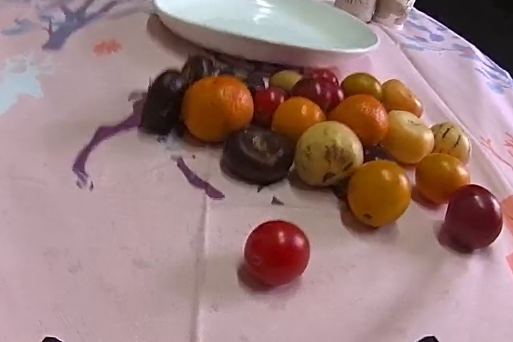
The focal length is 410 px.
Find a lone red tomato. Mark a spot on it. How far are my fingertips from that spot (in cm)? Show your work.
Where the fingertips would meet: pixel (238, 335), depth ≈ 13.1 cm
Lone red tomato: pixel (276, 252), depth ≈ 18.8 cm
Ahead = object depth − fingertip depth = 18.8 − 13.1 = 5.7 cm
Right of the fingertips ≈ 1.7 cm
Down from the fingertips ≈ -2.3 cm
Total distance = √(ahead² + right² + down²) = √(5.7² + 1.7² + (-2.3)²) = 6.4 cm
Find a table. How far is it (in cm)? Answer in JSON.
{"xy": [111, 255], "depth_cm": 21.0}
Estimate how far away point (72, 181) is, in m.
0.254
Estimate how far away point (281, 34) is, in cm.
45.9
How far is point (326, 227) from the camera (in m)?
0.229
